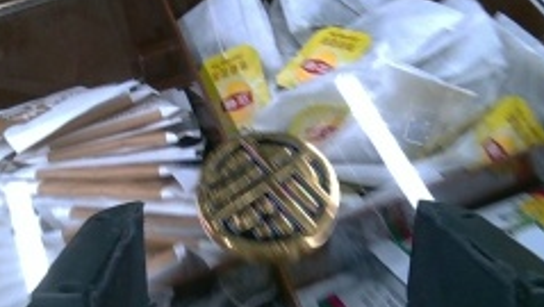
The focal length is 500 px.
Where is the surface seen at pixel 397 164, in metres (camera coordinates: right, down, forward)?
(0.039, 0.004, 0.160)

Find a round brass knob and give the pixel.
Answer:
[267,196]

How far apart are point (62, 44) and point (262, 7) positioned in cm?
8.4

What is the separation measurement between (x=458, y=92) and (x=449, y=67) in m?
0.010

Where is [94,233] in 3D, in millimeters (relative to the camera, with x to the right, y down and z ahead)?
(-31, 14, 83)

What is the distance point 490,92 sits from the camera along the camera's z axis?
0.593 feet

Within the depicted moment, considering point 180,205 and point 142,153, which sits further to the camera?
point 142,153

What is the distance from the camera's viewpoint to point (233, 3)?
0.203 meters

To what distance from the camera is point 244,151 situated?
12.0cm

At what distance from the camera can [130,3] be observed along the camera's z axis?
20.3 cm

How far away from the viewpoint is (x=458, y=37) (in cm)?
18.3

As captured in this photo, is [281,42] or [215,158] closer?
[215,158]

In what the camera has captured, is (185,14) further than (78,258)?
Yes

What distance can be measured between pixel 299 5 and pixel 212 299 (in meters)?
0.123

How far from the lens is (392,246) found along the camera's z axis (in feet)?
0.553

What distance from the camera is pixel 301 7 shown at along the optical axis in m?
0.202

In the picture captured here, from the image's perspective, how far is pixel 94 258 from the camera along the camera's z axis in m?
0.074

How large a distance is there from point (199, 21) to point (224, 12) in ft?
0.043
